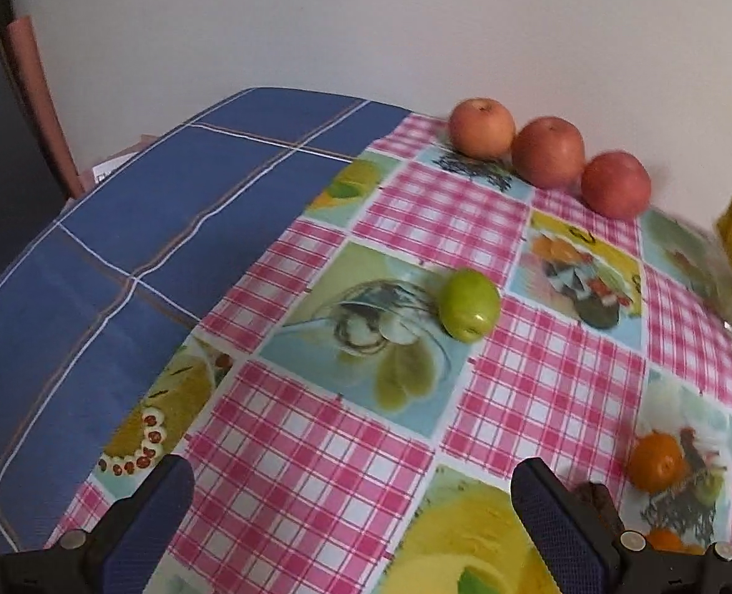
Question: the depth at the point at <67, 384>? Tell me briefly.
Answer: Depth: 0.210 m.

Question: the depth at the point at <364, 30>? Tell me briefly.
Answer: Depth: 0.419 m.

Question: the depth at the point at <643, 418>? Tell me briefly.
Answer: Depth: 0.202 m.

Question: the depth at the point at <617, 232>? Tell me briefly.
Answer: Depth: 0.329 m.

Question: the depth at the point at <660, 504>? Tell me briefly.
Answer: Depth: 0.165 m.

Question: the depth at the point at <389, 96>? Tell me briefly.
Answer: Depth: 0.472 m.

